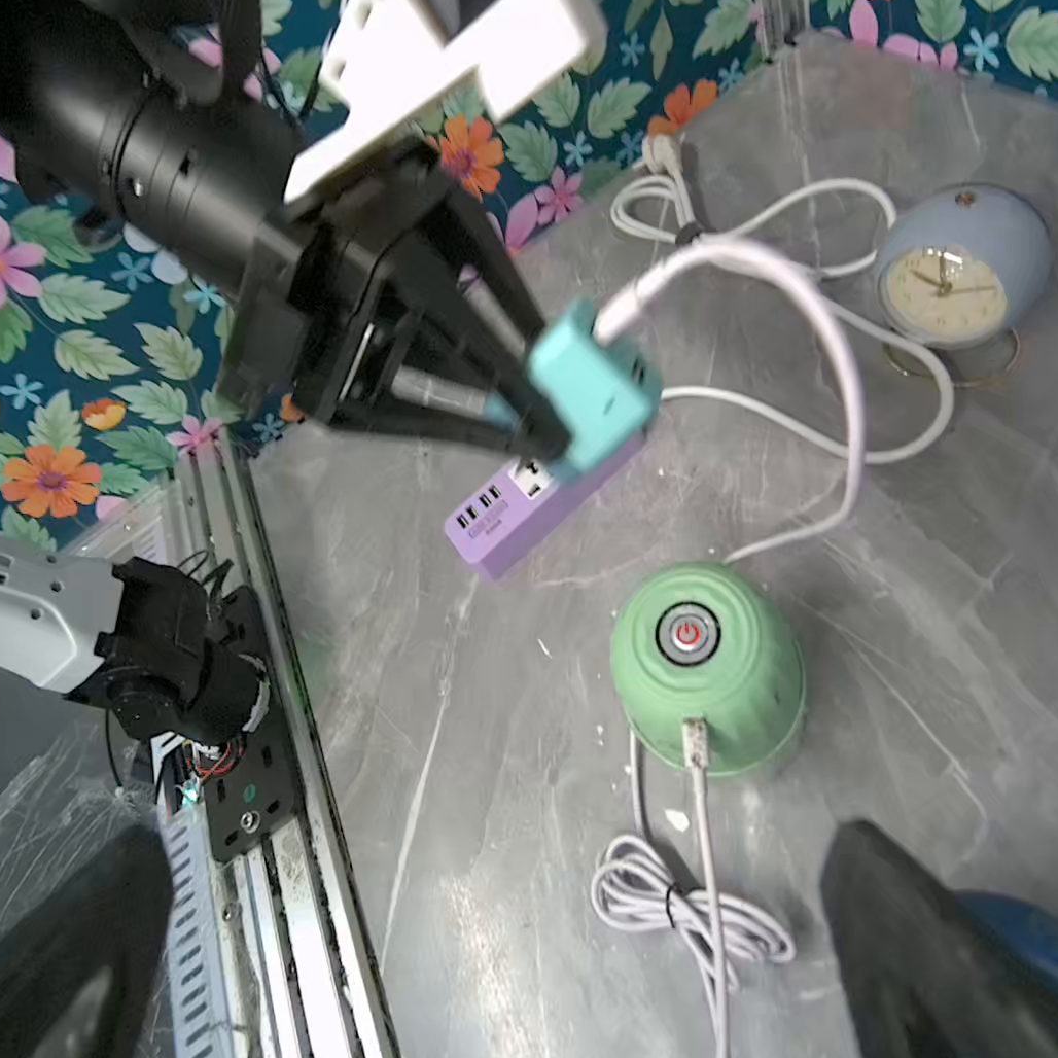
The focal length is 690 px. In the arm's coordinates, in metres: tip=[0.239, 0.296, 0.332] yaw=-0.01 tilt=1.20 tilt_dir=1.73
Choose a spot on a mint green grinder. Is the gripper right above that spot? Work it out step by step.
Mint green grinder: pixel (709, 669)
Going straight down, the gripper lands at: (754, 1028)
Error right in the image ≈ 0.021 m (measured parallel to the ground, though from here the point appears left of the landing spot)
Error up in the image ≈ 0.110 m
Image right, in the arm's axes = (cos(yaw), sin(yaw)) = (cos(-0.01), sin(-0.01)) = (1.000, -0.010)
Image up, in the arm's axes = (-sin(yaw), cos(yaw)) = (0.010, 1.000)
Move = error right × image right + error up × image up = 0.021 × (1.000, -0.010) + 0.110 × (0.010, 1.000) = (0.022, 0.110) m
New position = tip + move = (0.239, 0.296) + (0.022, 0.110) = (0.261, 0.406) m
Distance to move = √(0.022² + 0.110²) = 0.112 m
Lined up (within 0.02 m)? 0.112 ≥ 0.02, so no
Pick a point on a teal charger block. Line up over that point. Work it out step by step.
Teal charger block: pixel (594, 388)
Going straight down, the gripper lands at: (754, 1028)
Error right in the image ≈ 0.016 m (measured parallel to the ground, though from here the point appears left of the landing spot)
Error up in the image ≈ 0.129 m
Image right, in the arm's axes = (cos(yaw), sin(yaw)) = (cos(-0.01), sin(-0.01)) = (1.000, -0.010)
Image up, in the arm's axes = (-sin(yaw), cos(yaw)) = (0.010, 1.000)
Move = error right × image right + error up × image up = 0.016 × (1.000, -0.010) + 0.129 × (0.010, 1.000) = (0.017, 0.129) m
New position = tip + move = (0.239, 0.296) + (0.017, 0.129) = (0.256, 0.425) m
Distance to move = √(0.017² + 0.129²) = 0.130 m
Lined up to begin with (within 0.02 m)? 0.130 ≥ 0.02, so no
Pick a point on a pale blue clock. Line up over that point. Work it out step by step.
Pale blue clock: pixel (953, 277)
Going straight down, the gripper lands at: (754, 1028)
Error right in the image ≈ 0.196 m
Error up in the image ≈ 0.316 m
Image right, in the arm's axes = (cos(yaw), sin(yaw)) = (cos(-0.01), sin(-0.01)) = (1.000, -0.010)
Image up, in the arm's axes = (-sin(yaw), cos(yaw)) = (0.010, 1.000)
Move = error right × image right + error up × image up = 0.196 × (1.000, -0.010) + 0.316 × (0.010, 1.000) = (0.199, 0.314) m
New position = tip + move = (0.239, 0.296) + (0.199, 0.314) = (0.438, 0.610) m
Distance to move = √(0.199² + 0.314²) = 0.372 m
Lined up to begin with (within 0.02 m)? 0.372 ≥ 0.02, so no
